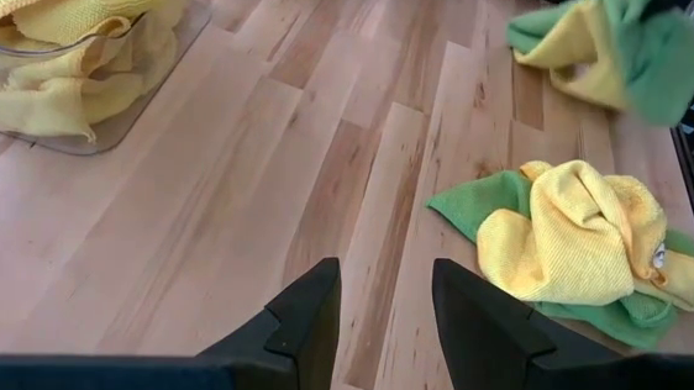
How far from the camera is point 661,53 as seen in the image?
1.333 feet

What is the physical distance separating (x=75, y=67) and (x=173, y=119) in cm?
10.2

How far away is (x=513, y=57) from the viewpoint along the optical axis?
524 millimetres

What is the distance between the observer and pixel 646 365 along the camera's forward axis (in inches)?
1.50

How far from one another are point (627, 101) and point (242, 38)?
43.2cm

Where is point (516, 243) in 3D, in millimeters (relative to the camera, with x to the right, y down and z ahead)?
(139, 40, 323)

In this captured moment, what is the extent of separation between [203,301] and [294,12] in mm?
348

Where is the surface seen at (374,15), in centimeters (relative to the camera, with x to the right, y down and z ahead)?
(3.5, -22.3, 50.4)

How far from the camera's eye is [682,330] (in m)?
0.350

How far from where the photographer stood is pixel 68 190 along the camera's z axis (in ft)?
0.975

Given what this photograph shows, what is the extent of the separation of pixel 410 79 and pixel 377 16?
0.111 meters

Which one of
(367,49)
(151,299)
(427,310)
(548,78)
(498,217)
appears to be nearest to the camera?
(151,299)

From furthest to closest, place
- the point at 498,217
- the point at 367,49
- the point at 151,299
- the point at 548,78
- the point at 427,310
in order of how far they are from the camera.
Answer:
the point at 548,78 > the point at 367,49 > the point at 498,217 > the point at 427,310 > the point at 151,299

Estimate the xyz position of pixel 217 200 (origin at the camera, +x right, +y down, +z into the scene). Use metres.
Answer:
(-0.102, 0.005, 0.320)

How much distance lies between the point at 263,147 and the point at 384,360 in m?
0.205

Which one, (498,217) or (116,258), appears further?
(498,217)

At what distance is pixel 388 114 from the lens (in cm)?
41.5

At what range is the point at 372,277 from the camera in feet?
1.029

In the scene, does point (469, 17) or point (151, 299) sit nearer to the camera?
point (151, 299)

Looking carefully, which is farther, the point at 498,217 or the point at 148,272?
the point at 498,217

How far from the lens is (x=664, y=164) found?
1.559 ft

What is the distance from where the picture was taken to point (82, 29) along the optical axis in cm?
25.0

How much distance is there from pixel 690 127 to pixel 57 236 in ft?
3.150
